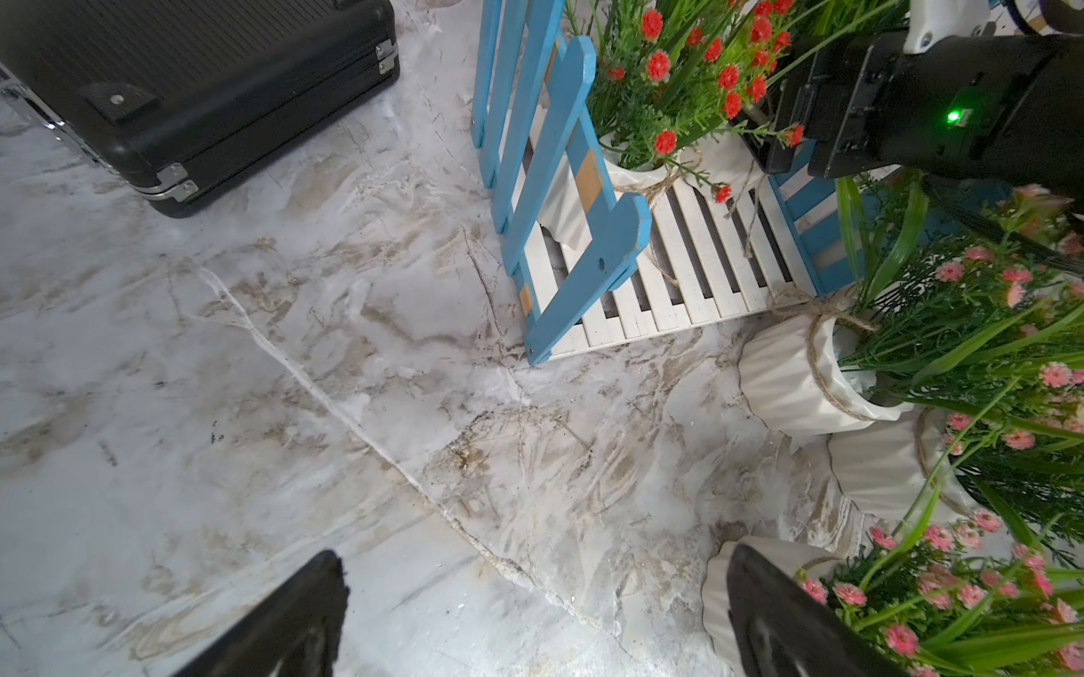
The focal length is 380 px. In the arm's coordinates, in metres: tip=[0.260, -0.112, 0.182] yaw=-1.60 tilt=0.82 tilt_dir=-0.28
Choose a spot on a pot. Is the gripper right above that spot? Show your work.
Pot: at (799, 393)
Spot straight below the gripper: (469, 515)
Offset right in the image ≈ 0.230 m
Offset up in the image ≈ 0.077 m
Image right, in the arm's axes = (cos(yaw), sin(yaw)) = (cos(-1.60), sin(-1.60)) = (-0.029, -1.000)
Image up, in the arm's axes = (-sin(yaw), cos(yaw)) = (1.000, -0.029)
Move = offset right * image right + offset up * image up = 0.230 * (-0.029, -1.000) + 0.077 * (1.000, -0.029) = (0.070, -0.232) m
Target = tip + move = (0.260, -0.112) + (0.070, -0.232) = (0.330, -0.344) m
Length of the move = sqrt(0.070^2 + (-0.232)^2) = 0.242 m
Lined up (within 0.02 m)? 0.242 >= 0.02, so no
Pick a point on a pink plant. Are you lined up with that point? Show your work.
Pink plant: at (901, 638)
Spot straight below the gripper: (469, 515)
Offset right in the image ≈ 0.156 m
Offset up in the image ≈ -0.036 m
Image right, in the arm's axes = (cos(yaw), sin(yaw)) = (cos(-1.60), sin(-1.60)) = (-0.029, -1.000)
Image up, in the arm's axes = (-sin(yaw), cos(yaw)) = (1.000, -0.029)
Move = offset right * image right + offset up * image up = 0.156 * (-0.029, -1.000) + (-0.036) * (1.000, -0.029) = (-0.041, -0.155) m
Target = tip + move = (0.260, -0.112) + (-0.041, -0.155) = (0.219, -0.267) m
Length of the move = sqrt((-0.041)^2 + (-0.155)^2) = 0.160 m
Lined up (within 0.02 m)? 0.160 >= 0.02, so no
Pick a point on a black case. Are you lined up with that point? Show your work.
Black case: at (175, 88)
Spot straight below the gripper: (469, 515)
Offset right in the image ≈ -0.183 m
Offset up in the image ≈ 0.219 m
Image right, in the arm's axes = (cos(yaw), sin(yaw)) = (cos(-1.60), sin(-1.60)) = (-0.029, -1.000)
Image up, in the arm's axes = (-sin(yaw), cos(yaw)) = (1.000, -0.029)
Move = offset right * image right + offset up * image up = -0.183 * (-0.029, -1.000) + 0.219 * (1.000, -0.029) = (0.224, 0.177) m
Target = tip + move = (0.260, -0.112) + (0.224, 0.177) = (0.484, 0.065) m
Length of the move = sqrt(0.224^2 + 0.177^2) = 0.285 m
Lined up (within 0.02 m)? 0.285 >= 0.02, so no
